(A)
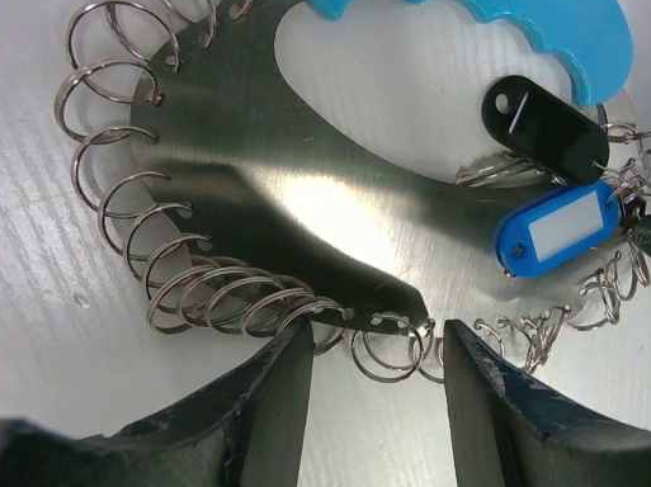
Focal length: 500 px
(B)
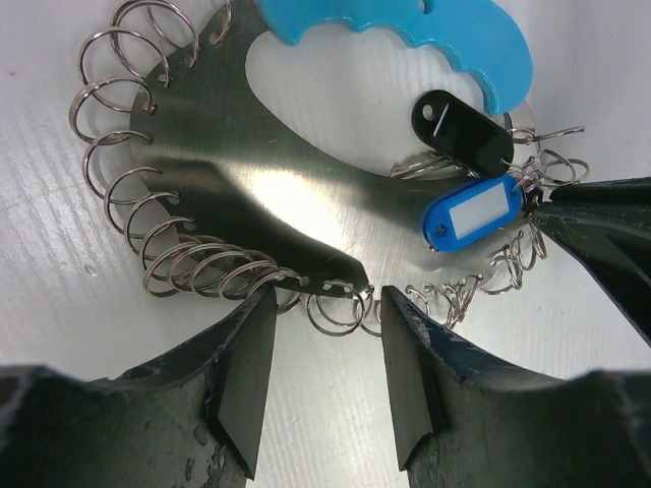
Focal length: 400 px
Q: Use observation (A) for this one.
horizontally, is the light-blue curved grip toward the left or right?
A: right
